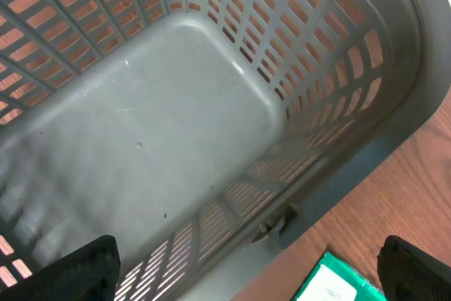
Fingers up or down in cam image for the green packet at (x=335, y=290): Down
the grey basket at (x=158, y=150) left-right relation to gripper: Left
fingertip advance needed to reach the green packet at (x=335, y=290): 20.9 centimeters
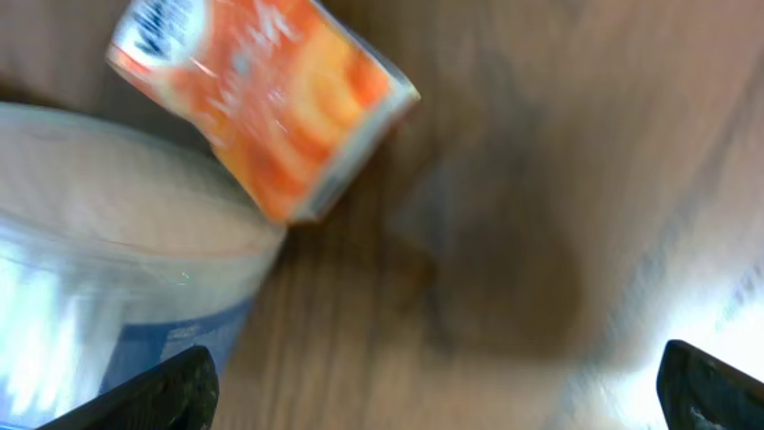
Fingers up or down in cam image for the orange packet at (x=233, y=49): Up
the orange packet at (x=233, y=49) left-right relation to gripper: Left
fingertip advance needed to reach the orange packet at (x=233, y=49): 4.9 centimeters
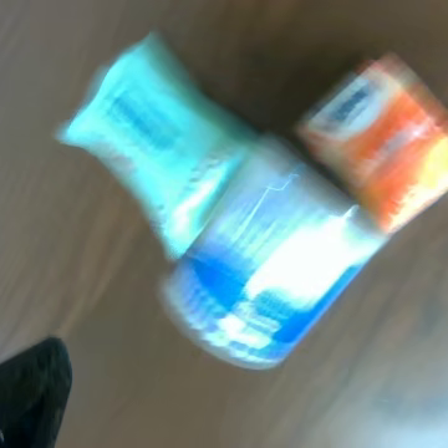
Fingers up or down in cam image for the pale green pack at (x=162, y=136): Up
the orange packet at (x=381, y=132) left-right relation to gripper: Right
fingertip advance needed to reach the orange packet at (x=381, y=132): 12.9 centimeters
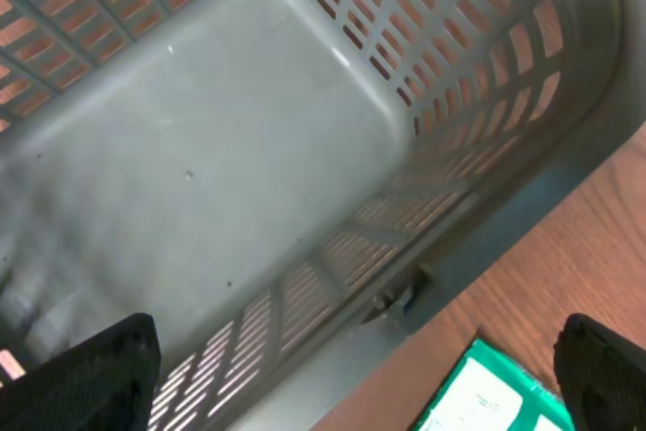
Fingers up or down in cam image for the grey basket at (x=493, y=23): Up
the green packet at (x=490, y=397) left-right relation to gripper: Right
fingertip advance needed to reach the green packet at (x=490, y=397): 20.9 centimeters
